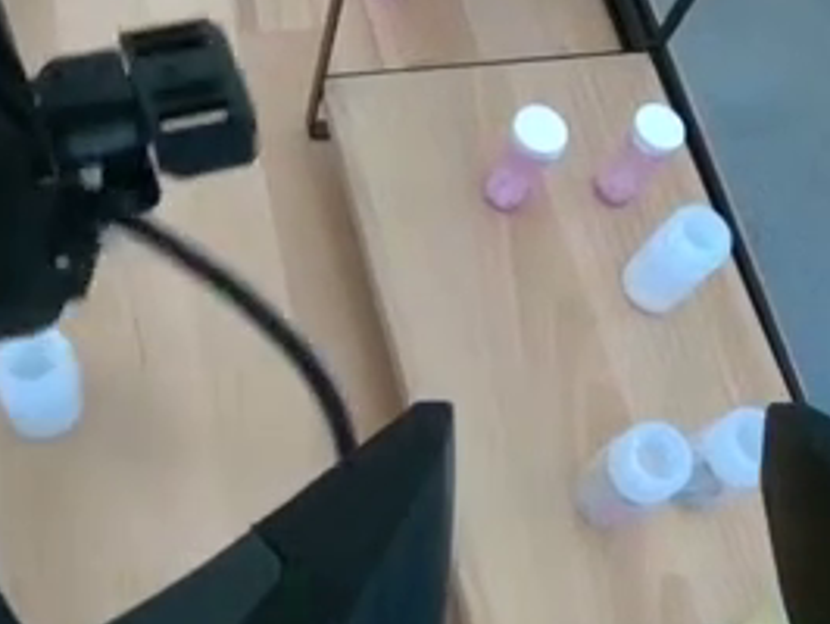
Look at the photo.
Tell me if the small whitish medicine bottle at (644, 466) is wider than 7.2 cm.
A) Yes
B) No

B

